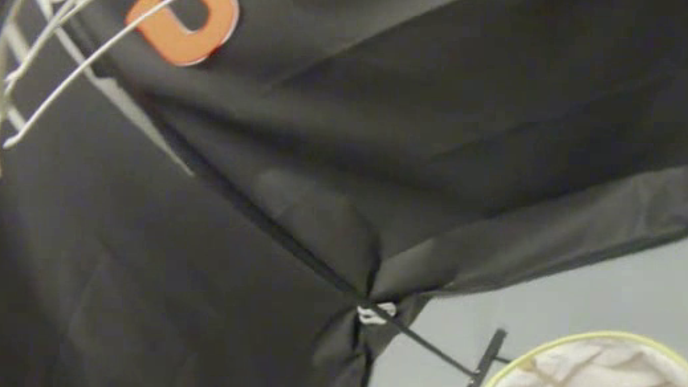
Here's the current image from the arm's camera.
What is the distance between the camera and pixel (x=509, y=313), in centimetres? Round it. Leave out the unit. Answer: 108
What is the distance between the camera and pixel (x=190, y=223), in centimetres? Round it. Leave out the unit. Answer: 89
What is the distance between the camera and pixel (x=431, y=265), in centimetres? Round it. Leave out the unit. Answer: 109
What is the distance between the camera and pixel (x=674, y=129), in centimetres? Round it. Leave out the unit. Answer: 74
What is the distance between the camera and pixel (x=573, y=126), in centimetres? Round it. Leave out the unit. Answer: 80
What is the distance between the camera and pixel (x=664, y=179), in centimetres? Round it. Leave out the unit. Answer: 85
